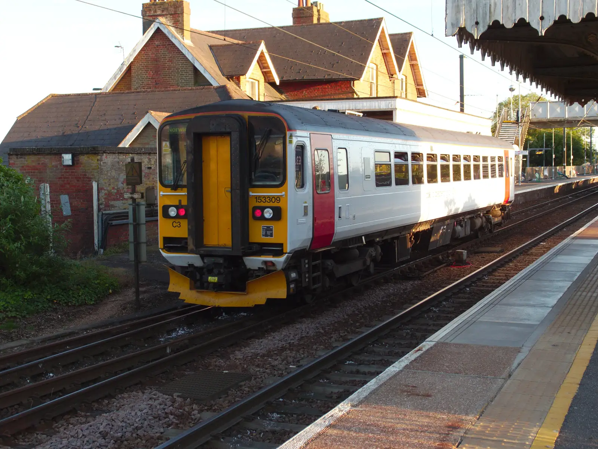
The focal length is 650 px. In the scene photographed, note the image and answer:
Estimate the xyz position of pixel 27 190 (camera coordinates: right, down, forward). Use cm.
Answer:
(-470, -59, 1126)

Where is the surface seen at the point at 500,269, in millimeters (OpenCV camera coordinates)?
(4629, 1026, 14913)

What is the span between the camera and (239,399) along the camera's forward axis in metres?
6.72

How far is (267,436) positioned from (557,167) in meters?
80.2

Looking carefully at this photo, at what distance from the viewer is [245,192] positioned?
31.1 feet

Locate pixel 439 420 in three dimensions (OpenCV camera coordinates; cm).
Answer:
(116, 162, 536)

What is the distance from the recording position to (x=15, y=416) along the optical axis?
5.81 metres

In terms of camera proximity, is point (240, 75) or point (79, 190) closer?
point (79, 190)

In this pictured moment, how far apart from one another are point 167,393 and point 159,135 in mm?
4688

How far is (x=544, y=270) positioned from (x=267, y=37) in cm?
2549

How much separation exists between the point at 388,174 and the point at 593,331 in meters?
5.54

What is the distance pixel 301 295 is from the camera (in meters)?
10.9

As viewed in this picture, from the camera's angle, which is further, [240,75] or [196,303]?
[240,75]

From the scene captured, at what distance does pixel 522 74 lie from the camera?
36.7 ft

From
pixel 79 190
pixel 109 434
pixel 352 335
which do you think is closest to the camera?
pixel 109 434

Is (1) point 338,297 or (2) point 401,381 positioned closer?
(2) point 401,381

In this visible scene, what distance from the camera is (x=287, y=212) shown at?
30.6ft

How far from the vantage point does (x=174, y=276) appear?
10282 mm

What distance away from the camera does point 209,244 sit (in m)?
9.84

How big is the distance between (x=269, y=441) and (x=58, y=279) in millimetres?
6821

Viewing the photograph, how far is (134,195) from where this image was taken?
1104cm

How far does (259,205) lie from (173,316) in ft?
7.88

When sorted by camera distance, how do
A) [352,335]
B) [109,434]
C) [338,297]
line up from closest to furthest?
[109,434] < [352,335] < [338,297]
